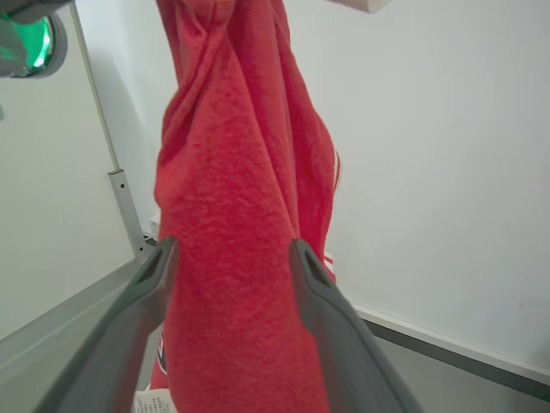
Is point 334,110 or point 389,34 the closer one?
point 389,34

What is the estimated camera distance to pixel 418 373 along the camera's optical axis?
57.9cm

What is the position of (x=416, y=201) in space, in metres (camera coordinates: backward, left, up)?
(-0.539, -0.251, 0.009)

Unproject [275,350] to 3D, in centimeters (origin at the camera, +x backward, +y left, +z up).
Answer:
(-12.1, 0.0, -6.4)

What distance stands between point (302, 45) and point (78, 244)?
705 millimetres

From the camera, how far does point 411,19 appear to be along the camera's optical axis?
1.448 ft

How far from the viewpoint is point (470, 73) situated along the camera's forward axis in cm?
43.2

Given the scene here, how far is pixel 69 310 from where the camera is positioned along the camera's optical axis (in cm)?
66.4

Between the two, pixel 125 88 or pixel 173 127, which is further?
pixel 125 88

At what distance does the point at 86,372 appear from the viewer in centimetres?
5.1

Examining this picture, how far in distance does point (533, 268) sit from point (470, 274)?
0.287 feet

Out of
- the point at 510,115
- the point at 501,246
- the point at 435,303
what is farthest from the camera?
the point at 435,303

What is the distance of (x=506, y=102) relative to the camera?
42.4cm

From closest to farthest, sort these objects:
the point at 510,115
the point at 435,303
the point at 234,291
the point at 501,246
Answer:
the point at 234,291, the point at 510,115, the point at 501,246, the point at 435,303

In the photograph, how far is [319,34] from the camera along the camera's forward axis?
0.512m

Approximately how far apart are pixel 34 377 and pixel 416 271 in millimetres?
864

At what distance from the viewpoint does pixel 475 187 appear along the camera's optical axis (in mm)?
483

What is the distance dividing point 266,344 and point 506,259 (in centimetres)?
54.3

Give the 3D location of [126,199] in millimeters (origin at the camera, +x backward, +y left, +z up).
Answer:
(-779, 439, 22)

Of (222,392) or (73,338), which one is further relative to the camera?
(73,338)

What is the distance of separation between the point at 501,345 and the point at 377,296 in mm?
234

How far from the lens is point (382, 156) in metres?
0.538

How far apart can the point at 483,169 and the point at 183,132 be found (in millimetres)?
499
